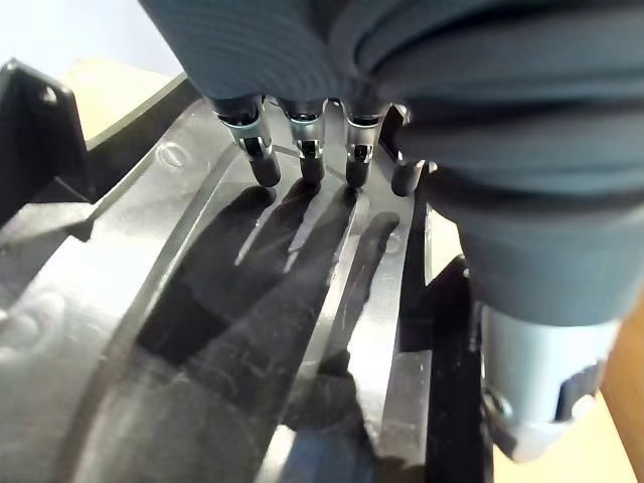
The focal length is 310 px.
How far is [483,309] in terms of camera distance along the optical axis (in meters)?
0.07

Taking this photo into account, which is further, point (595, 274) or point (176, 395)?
point (176, 395)

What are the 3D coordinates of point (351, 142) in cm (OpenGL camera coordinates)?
(1.2, 6.2, -16.6)

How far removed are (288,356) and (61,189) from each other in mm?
140

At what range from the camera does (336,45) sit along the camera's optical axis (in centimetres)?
7.2

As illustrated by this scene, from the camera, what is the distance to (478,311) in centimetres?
7.3

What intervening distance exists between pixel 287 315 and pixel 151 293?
2.57 inches

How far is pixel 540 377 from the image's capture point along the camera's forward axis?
0.06 metres

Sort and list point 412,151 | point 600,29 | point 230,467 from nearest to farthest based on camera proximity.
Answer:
point 600,29, point 412,151, point 230,467

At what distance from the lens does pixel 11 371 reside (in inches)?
4.86

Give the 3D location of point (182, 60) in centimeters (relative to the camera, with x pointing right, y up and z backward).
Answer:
(-4.1, 5.5, -8.7)

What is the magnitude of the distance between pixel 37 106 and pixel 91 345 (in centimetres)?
10.3

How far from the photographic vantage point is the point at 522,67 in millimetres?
51

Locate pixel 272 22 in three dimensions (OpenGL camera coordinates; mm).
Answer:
(-13, 54, -72)

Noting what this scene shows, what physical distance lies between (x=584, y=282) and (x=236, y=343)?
134mm

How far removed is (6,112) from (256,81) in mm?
115

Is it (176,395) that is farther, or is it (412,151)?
(176,395)

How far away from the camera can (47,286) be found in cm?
14.2

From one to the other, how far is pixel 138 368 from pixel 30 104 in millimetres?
119

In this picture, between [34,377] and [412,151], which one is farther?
[34,377]

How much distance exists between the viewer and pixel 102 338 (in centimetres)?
13.7

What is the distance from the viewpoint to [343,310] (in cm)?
15.8

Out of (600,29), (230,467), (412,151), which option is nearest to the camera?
(600,29)
